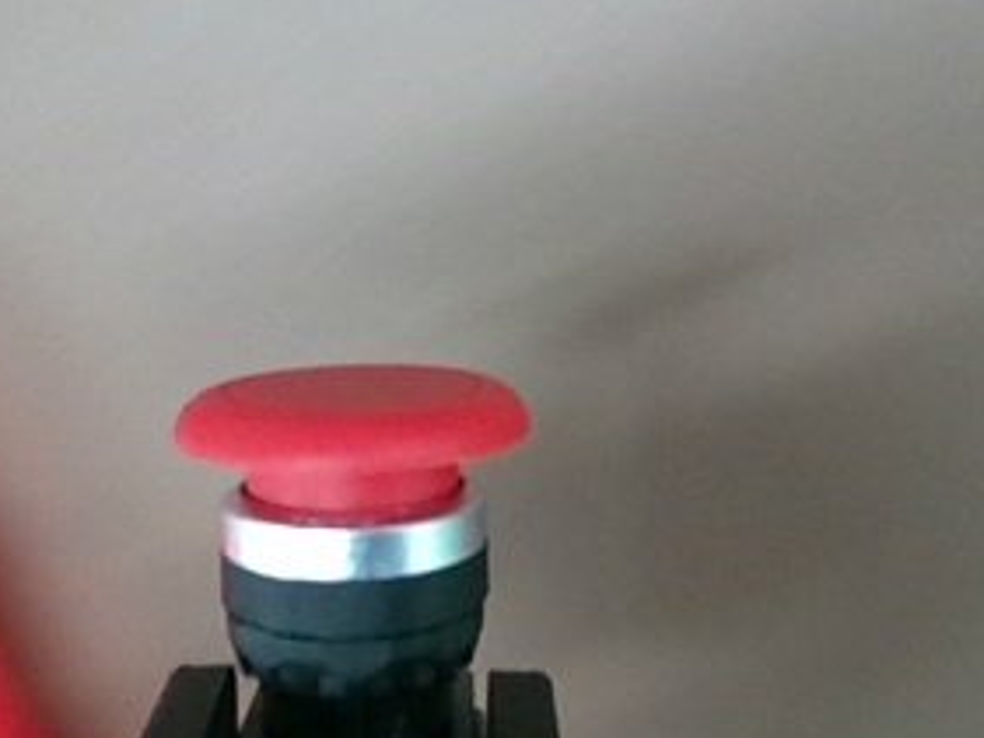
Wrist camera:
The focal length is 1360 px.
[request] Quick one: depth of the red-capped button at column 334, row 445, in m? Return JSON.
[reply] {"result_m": 0.130}
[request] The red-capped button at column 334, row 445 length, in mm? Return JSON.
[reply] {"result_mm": 33}
